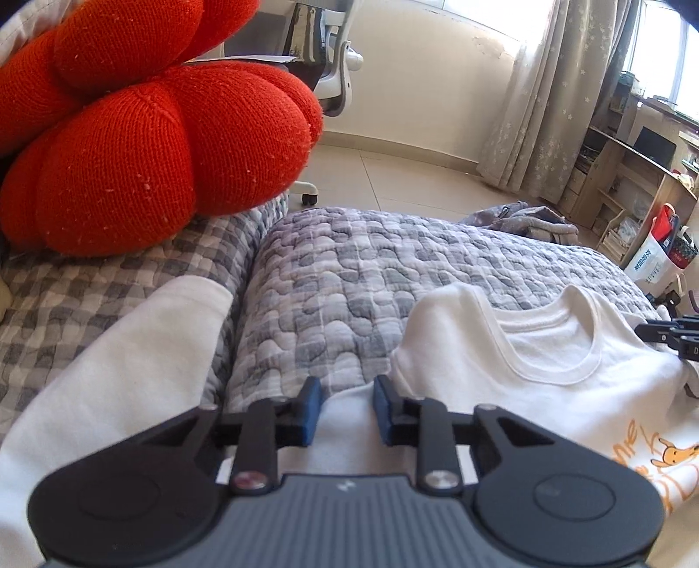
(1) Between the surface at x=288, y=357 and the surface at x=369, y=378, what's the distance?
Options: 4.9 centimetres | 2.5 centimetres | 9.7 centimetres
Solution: 4.9 centimetres
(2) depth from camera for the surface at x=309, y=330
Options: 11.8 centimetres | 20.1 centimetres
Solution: 20.1 centimetres
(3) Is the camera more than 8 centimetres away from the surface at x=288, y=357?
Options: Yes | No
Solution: Yes
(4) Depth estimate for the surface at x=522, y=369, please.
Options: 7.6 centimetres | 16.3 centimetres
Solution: 16.3 centimetres
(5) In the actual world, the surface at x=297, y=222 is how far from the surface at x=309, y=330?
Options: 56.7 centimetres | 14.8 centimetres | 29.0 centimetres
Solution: 14.8 centimetres
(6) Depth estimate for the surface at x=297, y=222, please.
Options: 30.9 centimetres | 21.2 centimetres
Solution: 30.9 centimetres
